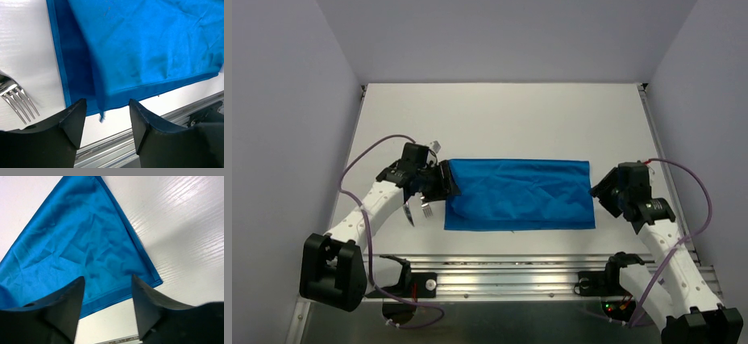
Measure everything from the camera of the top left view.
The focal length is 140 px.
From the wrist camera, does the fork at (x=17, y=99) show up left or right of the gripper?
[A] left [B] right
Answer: A
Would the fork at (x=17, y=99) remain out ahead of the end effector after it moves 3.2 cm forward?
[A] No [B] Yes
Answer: A
